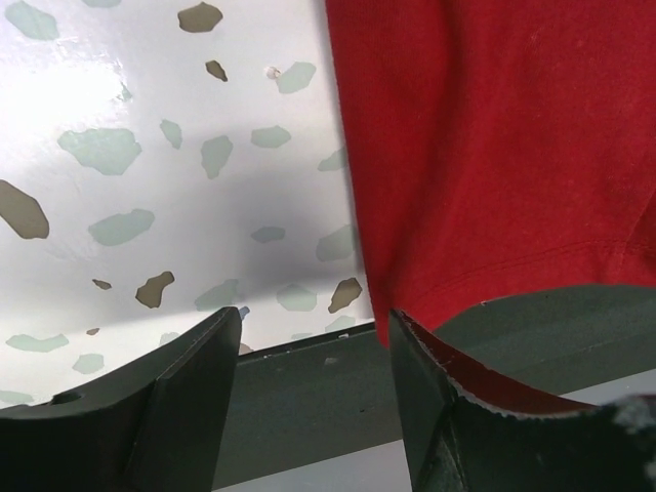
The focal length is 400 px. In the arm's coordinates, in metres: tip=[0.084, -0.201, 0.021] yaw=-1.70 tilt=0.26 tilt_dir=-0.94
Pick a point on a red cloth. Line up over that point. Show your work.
Red cloth: at (499, 118)
Spot straight below the gripper: (306, 286)
Error right in the image ≈ 0.065 m
Error up in the image ≈ 0.065 m
Image right, in the arm's axes = (cos(yaw), sin(yaw)) = (cos(-1.70), sin(-1.70)) = (-0.129, -0.992)
Image up, in the arm's axes = (-sin(yaw), cos(yaw)) = (0.992, -0.129)
Move = error right × image right + error up × image up = 0.065 × (-0.129, -0.992) + 0.065 × (0.992, -0.129) = (0.056, -0.073) m
Goal = tip + move = (0.084, -0.201) + (0.056, -0.073) = (0.140, -0.274) m
Length of the move = √(0.056² + (-0.073)²) = 0.092 m
Lined up before moving (within 0.02 m)? 0.092 ≥ 0.02, so no
